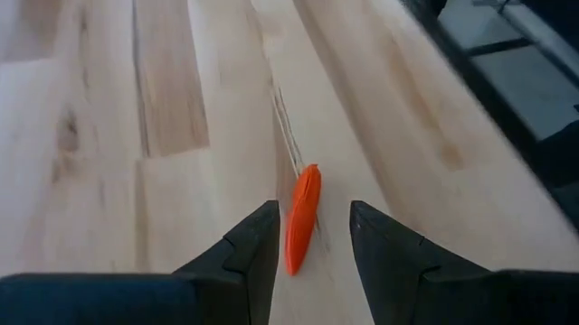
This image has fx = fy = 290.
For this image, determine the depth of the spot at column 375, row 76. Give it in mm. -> 212 mm
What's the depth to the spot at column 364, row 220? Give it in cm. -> 8.8 cm
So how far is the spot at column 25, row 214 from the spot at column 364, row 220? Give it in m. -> 0.171 m
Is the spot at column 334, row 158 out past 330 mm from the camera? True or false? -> false
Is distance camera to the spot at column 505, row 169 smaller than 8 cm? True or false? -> false
